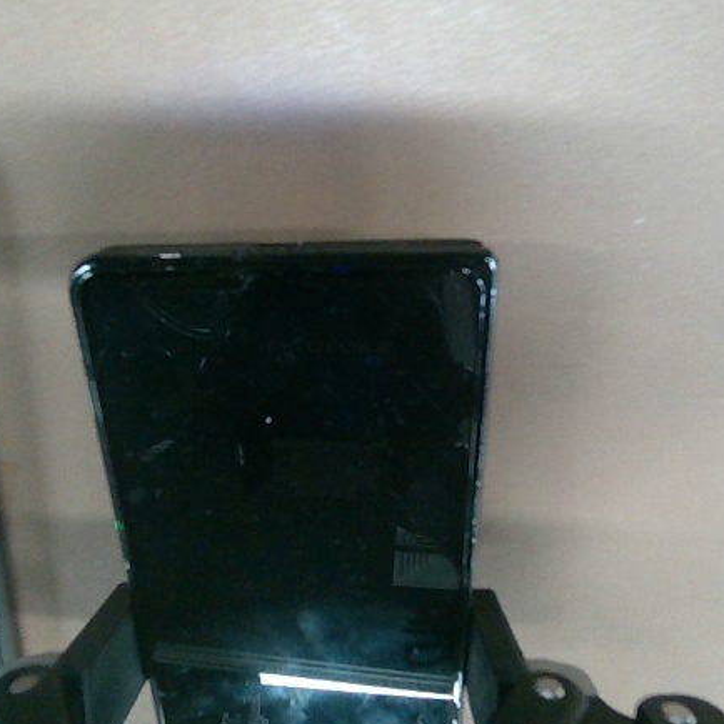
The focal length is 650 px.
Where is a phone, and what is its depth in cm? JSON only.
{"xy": [289, 391], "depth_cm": 11.6}
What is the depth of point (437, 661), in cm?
13.6
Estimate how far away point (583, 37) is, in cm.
11.5
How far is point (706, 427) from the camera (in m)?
0.144
